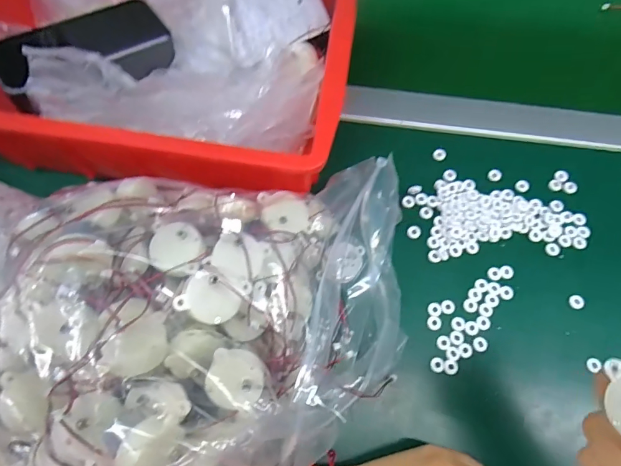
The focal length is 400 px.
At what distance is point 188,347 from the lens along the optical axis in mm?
217

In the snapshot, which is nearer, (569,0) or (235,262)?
(235,262)

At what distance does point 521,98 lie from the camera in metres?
0.72

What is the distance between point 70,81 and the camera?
0.850 ft

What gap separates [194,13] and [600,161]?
393mm

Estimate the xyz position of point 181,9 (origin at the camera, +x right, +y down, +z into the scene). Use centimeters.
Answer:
(-11.1, -19.2, 34.2)

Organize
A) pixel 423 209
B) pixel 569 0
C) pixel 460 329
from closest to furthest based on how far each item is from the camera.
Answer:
pixel 460 329
pixel 423 209
pixel 569 0

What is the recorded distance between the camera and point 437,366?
0.30 metres

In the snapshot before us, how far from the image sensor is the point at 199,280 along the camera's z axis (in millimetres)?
220

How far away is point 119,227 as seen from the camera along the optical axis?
0.800 feet

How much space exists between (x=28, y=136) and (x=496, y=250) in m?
0.39

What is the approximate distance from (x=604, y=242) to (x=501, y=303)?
113 millimetres

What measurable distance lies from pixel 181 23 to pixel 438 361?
35.2 cm

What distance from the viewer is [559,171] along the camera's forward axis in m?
0.37

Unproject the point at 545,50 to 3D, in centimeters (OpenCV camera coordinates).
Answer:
(40.0, -30.9, 67.7)

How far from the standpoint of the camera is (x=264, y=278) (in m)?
0.25

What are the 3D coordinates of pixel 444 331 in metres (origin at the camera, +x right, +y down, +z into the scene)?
(0.105, 0.077, 0.313)

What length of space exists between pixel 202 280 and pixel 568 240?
0.31 metres

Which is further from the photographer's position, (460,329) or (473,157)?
(473,157)

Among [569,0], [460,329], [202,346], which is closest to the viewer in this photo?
[202,346]

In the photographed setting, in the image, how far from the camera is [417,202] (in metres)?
0.35

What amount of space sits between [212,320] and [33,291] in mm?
90

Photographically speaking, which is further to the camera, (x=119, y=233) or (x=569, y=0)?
(x=569, y=0)
